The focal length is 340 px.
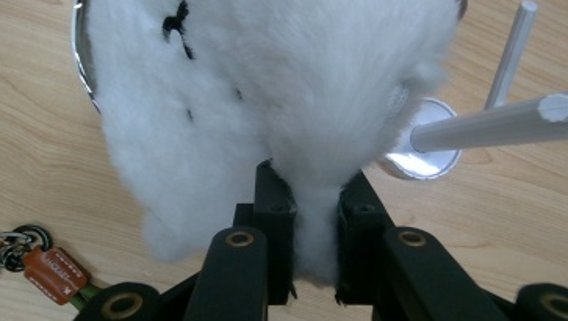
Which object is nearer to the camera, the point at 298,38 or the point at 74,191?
the point at 298,38

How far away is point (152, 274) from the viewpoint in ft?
0.748

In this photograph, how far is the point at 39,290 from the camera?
219 mm

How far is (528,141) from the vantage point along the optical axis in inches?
5.98

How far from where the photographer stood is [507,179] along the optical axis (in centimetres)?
26.4

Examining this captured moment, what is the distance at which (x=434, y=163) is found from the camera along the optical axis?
0.795 ft

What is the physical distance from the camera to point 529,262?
0.871ft

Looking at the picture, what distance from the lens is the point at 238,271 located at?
61mm

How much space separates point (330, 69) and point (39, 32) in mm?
236

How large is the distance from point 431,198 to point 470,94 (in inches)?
3.32

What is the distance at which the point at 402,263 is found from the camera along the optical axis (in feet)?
0.210

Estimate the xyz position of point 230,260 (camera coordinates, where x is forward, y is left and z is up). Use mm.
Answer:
(64, 10, -19)

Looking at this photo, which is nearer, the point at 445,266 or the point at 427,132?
the point at 445,266

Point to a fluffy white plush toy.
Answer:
(276,80)

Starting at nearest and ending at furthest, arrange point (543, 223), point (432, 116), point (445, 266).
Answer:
1. point (445, 266)
2. point (432, 116)
3. point (543, 223)

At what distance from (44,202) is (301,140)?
0.705 feet

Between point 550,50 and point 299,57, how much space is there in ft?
0.948

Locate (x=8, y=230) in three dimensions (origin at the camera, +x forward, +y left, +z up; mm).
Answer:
(217, 180, -46)
